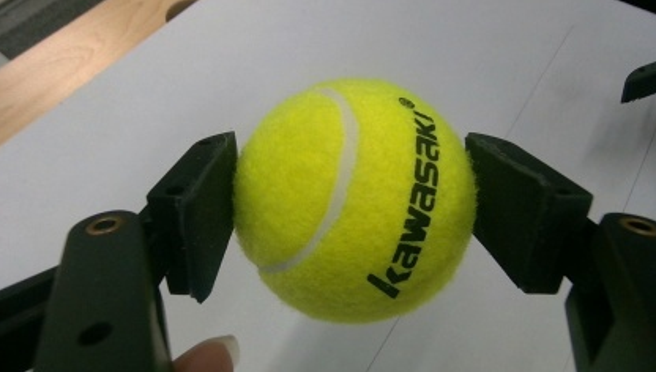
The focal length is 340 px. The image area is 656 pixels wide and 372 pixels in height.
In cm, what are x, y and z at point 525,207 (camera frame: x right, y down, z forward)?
(4.8, 0.5, 8.2)

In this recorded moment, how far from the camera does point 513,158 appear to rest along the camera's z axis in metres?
0.089

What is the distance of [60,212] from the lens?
22.9 cm

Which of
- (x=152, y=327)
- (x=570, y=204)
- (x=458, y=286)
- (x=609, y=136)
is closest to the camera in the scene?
(x=152, y=327)

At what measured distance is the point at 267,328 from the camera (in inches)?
7.88

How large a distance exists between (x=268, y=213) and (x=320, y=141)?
0.023 meters

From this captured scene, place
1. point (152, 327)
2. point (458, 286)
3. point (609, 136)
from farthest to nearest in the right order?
1. point (609, 136)
2. point (458, 286)
3. point (152, 327)

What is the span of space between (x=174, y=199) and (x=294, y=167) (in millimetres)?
29

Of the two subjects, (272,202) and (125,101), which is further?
(125,101)

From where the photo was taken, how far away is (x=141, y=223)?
77mm

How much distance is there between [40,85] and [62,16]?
1411 millimetres

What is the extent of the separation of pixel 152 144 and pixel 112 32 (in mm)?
172

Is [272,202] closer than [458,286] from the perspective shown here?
Yes

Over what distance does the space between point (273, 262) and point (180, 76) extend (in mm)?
247

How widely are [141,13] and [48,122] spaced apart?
0.528ft

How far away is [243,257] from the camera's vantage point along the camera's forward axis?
21.8cm

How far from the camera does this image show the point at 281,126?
3.63 inches

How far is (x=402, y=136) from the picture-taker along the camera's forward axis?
0.085 m

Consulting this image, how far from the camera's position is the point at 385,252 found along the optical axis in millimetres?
83

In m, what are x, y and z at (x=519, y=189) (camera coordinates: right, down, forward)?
(0.047, 0.001, 0.084)

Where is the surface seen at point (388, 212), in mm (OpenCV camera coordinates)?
(14, 6, 81)

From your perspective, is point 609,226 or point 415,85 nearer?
point 609,226

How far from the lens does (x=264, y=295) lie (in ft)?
0.684
